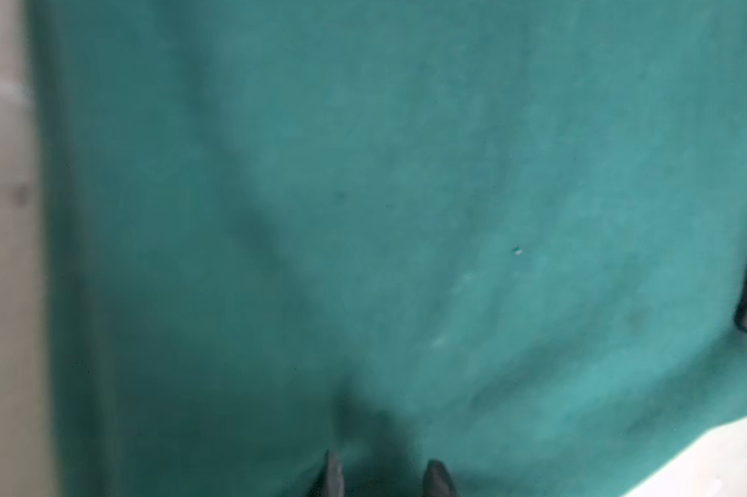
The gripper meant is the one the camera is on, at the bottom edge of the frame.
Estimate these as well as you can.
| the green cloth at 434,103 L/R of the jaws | Right. |
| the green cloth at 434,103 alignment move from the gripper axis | 1.2cm right and 6.9cm up. |
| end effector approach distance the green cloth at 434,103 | 3.3cm. |
